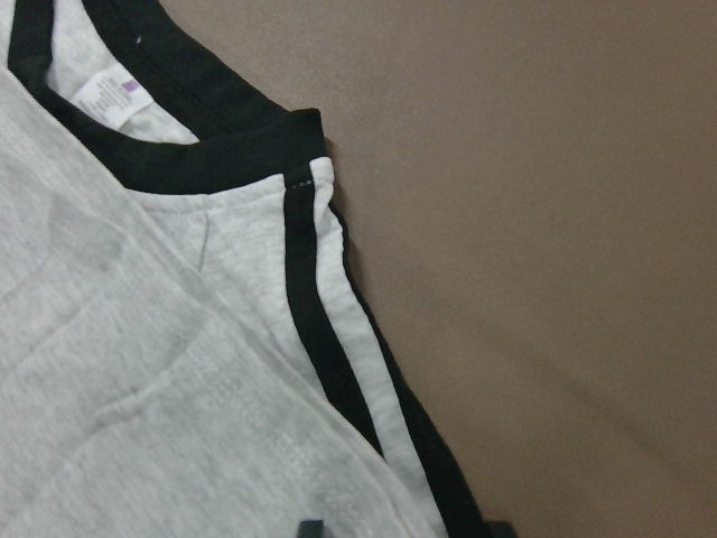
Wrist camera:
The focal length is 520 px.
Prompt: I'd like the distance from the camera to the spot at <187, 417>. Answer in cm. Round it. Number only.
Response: 17

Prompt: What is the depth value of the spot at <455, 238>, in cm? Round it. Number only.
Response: 17

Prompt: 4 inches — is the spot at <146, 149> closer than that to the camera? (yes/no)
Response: No

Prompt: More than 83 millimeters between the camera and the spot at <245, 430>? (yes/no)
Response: Yes

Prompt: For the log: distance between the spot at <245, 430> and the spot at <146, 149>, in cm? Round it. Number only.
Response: 11

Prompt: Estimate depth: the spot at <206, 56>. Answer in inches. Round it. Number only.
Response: 8

